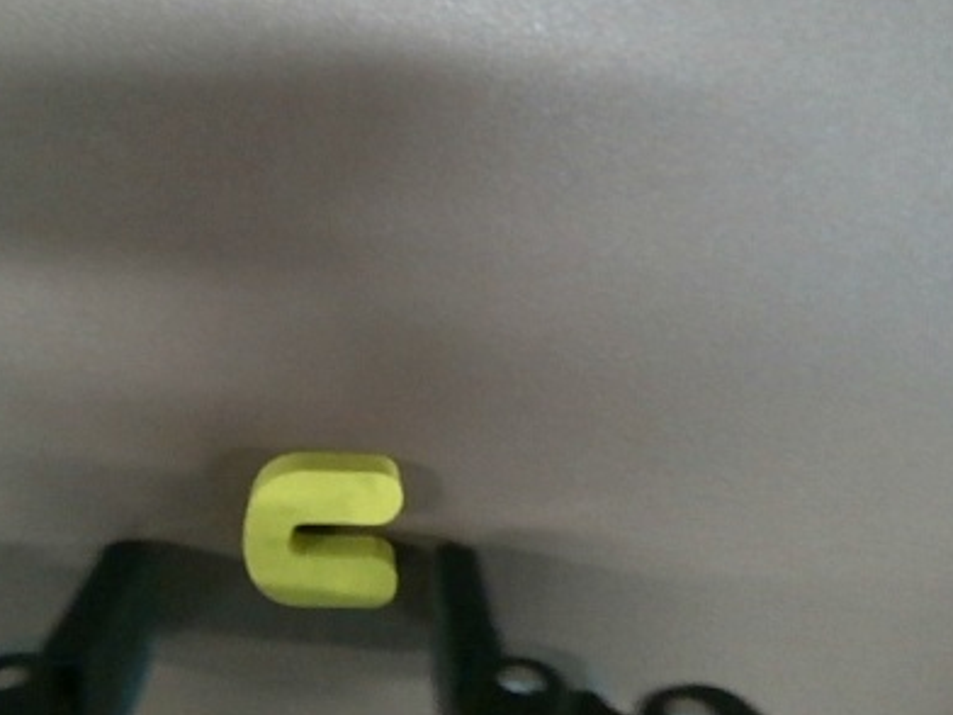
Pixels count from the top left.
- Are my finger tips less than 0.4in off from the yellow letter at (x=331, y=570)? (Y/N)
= N
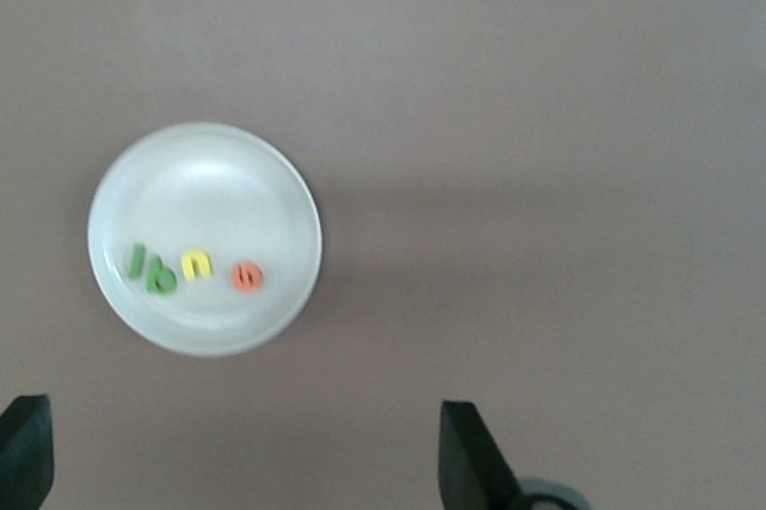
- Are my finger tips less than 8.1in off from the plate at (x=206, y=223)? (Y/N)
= N
